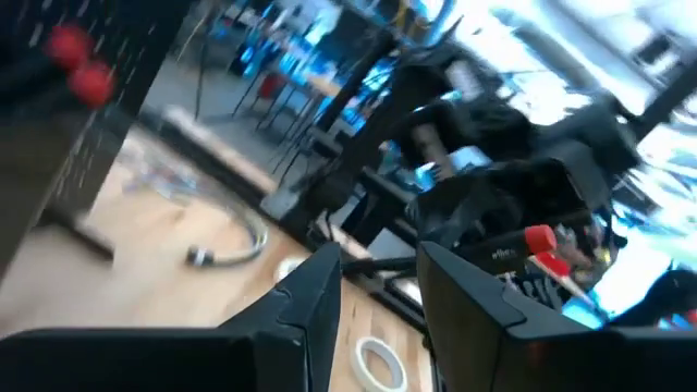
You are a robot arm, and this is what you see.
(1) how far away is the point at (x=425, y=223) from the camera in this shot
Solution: 0.255 m
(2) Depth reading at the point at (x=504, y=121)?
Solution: 0.330 m
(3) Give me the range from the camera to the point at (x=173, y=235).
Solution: 0.507 m
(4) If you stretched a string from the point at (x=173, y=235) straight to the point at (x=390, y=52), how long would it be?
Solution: 0.810 m
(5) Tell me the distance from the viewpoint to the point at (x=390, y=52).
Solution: 1.039 m
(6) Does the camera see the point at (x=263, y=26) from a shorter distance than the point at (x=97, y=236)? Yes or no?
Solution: no
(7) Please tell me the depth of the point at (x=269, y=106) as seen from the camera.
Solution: 4.153 m
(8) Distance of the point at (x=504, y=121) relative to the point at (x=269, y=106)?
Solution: 4.111 m
